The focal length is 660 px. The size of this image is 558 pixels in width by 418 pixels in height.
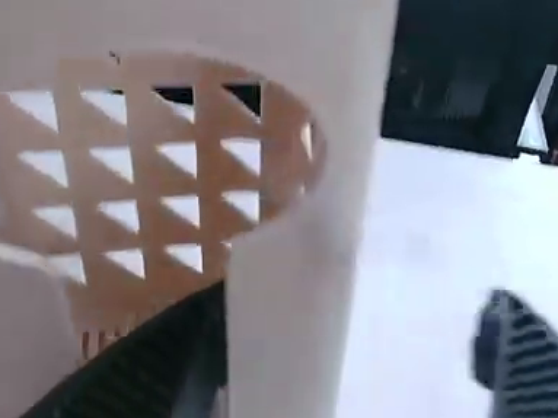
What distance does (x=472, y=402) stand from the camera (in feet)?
0.767

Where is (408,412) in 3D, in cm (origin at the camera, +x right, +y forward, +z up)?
(4.4, 22.8, -6.9)

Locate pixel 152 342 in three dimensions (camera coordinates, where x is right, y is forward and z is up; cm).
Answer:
(-2.0, 10.3, -2.1)

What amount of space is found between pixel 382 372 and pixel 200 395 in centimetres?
15.0

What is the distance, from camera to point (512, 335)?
111mm

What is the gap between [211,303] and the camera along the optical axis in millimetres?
116

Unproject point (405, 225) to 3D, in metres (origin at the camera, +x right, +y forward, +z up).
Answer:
(0.062, 0.324, -0.008)

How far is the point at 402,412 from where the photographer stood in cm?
22.8

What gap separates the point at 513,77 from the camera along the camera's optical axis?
0.550 meters

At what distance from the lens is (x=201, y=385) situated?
0.106 meters

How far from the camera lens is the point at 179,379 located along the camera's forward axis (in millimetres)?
97

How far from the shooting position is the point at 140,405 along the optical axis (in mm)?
91

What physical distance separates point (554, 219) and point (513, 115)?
257 mm

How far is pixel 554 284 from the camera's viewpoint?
29.2 cm
